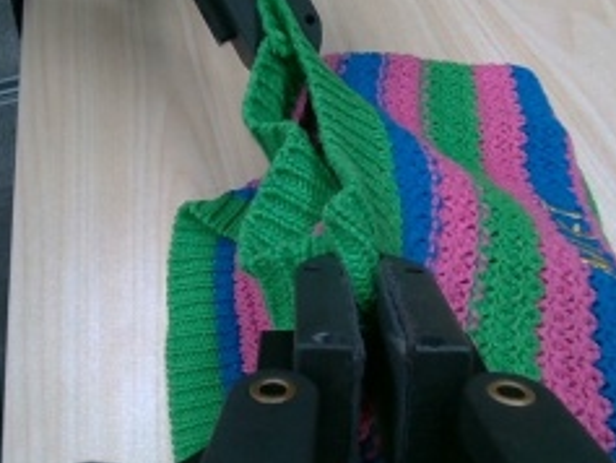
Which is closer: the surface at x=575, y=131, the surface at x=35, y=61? The surface at x=575, y=131.
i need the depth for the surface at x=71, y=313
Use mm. Estimated at 194 millimetres.
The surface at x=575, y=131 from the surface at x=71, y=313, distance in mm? The distance is about 196 millimetres.
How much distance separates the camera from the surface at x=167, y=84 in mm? 251 millimetres or so.
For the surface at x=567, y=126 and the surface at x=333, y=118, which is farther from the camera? That would be the surface at x=567, y=126.
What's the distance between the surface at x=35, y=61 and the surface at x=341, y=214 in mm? About 224 millimetres apart.
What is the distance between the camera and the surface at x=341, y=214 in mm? The surface at x=341, y=214 sits about 111 millimetres away.
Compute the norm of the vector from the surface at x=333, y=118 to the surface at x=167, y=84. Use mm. Somewhere around 136 millimetres.
